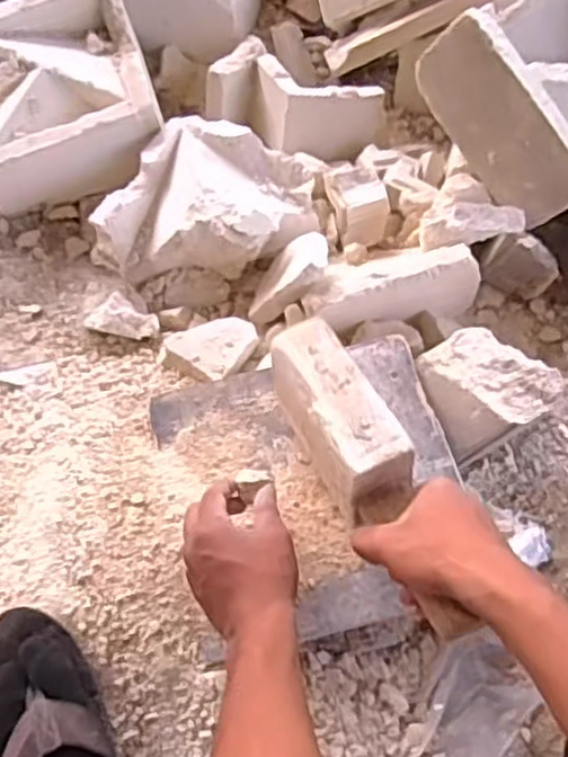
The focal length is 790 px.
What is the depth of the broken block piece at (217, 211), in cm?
81.3
